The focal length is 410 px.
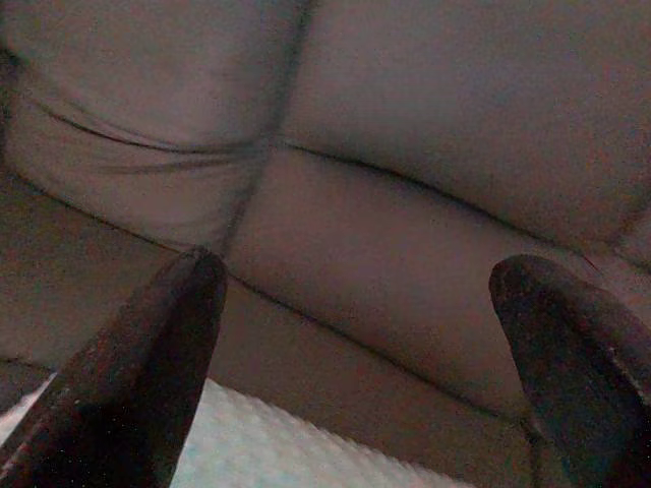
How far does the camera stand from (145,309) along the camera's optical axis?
70 millimetres

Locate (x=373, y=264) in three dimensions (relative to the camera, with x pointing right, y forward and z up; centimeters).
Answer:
(6.6, 53.6, -3.4)

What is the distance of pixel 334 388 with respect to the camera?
18.69 inches

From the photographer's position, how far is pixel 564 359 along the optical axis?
0.072m

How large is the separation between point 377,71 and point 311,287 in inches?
11.53

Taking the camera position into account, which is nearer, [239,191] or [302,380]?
[302,380]

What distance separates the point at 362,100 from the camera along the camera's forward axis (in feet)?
1.727

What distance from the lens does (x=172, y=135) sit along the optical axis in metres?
0.593

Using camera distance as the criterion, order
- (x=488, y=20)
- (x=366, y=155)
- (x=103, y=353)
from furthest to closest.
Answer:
(x=366, y=155) → (x=488, y=20) → (x=103, y=353)

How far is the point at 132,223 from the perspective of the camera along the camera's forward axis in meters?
0.614

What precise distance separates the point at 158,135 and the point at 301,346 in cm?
36.7

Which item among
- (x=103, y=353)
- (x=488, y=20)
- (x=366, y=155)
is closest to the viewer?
(x=103, y=353)

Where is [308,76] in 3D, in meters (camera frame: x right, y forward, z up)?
(-0.020, 0.553, 0.220)

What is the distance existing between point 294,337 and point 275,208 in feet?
0.597

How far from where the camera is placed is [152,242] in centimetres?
61.7

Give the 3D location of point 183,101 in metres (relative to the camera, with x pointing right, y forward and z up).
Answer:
(-0.198, 0.577, 0.195)

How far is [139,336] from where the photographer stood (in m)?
0.064

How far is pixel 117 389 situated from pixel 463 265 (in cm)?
50.1

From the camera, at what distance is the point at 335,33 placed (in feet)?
1.717

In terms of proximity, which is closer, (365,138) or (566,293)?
(566,293)

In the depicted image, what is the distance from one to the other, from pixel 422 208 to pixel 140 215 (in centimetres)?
41.1

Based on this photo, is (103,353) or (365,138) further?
(365,138)

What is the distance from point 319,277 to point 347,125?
20.8 centimetres
